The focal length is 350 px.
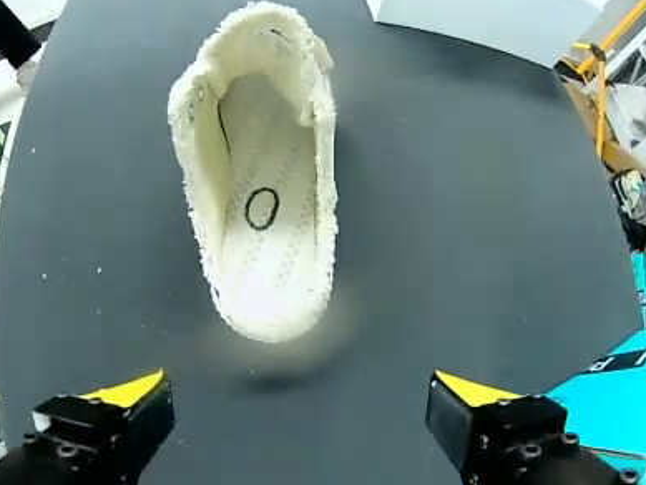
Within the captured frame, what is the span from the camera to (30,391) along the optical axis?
6.88 inches

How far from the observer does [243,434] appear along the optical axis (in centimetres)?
20.0

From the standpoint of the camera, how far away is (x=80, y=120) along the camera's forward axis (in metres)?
0.245

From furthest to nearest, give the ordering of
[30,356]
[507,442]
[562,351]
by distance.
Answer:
[562,351], [30,356], [507,442]

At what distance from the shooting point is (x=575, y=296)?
0.281m

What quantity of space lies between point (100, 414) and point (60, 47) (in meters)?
0.417

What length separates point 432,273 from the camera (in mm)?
258

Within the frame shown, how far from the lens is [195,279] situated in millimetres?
225

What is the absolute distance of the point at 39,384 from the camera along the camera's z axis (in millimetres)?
178

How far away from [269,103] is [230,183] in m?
0.086

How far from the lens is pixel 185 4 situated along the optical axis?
0.306 meters

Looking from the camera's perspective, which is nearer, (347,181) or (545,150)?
(347,181)

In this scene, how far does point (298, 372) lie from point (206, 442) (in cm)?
7.9

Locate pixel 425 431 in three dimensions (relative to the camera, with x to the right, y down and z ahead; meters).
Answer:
(0.077, 0.136, 0.220)

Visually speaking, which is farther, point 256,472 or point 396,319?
point 396,319

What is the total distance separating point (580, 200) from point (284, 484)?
0.406 meters

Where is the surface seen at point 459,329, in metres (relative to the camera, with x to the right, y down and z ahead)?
(0.105, 0.066, 0.248)

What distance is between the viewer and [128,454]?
66 millimetres

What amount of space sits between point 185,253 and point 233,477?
158 mm

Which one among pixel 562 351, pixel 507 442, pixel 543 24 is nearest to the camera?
pixel 507 442

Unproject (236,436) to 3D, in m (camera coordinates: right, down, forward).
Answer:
(-0.055, 0.126, 0.198)

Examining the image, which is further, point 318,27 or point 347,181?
point 318,27

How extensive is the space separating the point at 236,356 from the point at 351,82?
253 mm
